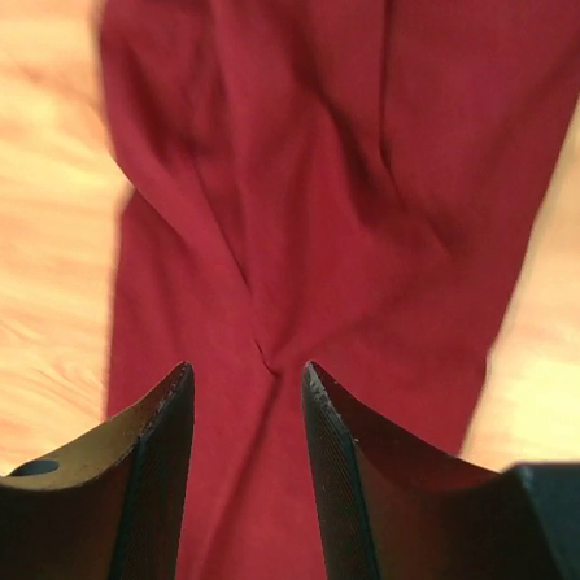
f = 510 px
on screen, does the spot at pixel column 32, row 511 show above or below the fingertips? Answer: The spot at pixel column 32, row 511 appears below the fingertips in the image.
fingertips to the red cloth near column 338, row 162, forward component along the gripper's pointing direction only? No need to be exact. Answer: 13 centimeters.
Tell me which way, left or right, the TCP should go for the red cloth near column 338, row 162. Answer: Should be right.
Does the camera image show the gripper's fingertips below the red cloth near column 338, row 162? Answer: Yes.
